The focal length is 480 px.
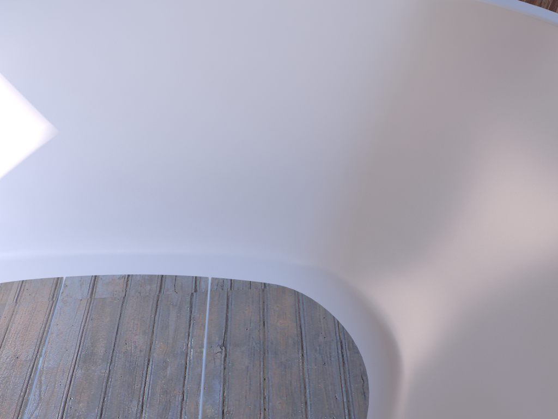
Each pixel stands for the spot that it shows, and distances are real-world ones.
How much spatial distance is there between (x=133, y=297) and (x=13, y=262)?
36 cm

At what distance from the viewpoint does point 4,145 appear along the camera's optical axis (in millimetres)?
1128

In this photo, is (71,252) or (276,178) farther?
(71,252)

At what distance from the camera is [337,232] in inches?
45.6

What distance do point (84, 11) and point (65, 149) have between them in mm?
339

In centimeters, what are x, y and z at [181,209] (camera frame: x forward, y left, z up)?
(122, 25, 0)

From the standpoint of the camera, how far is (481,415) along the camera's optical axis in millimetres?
823

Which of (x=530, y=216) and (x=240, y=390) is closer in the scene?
(x=530, y=216)

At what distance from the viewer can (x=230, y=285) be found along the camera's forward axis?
1235 mm

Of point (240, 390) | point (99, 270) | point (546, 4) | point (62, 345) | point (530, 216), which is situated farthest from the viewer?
point (546, 4)

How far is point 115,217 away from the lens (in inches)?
49.0

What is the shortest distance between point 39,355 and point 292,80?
870mm

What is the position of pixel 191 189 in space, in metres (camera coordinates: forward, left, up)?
(1.18, 0.21, 0.05)

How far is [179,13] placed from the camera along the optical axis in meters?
0.92

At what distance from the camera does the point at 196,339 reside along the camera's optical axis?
1.15 metres

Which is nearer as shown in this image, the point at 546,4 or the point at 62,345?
the point at 62,345

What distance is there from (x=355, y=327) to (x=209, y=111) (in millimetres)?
596

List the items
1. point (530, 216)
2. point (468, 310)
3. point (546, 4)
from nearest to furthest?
point (530, 216)
point (468, 310)
point (546, 4)

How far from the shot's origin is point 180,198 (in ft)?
3.93

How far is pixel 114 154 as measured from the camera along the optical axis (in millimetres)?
1137

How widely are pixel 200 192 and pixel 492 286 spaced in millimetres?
680

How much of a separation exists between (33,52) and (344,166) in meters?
0.69

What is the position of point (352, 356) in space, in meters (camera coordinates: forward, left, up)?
(1.10, -0.17, -0.33)
